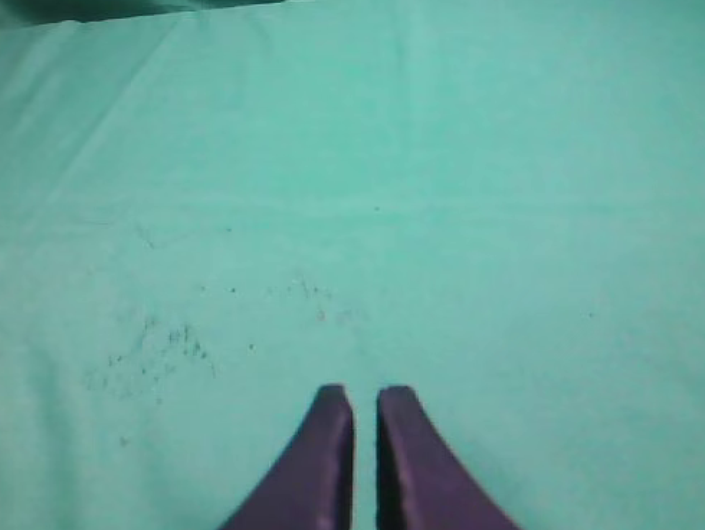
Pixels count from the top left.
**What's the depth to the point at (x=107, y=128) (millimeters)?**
533

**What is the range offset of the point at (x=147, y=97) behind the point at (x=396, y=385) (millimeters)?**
259

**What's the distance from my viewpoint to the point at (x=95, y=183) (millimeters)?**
475

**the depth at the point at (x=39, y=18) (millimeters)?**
776

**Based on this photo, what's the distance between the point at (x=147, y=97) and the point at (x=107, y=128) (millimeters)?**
49

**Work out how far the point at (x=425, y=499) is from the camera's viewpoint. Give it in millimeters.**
82

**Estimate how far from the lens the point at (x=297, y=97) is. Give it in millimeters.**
522

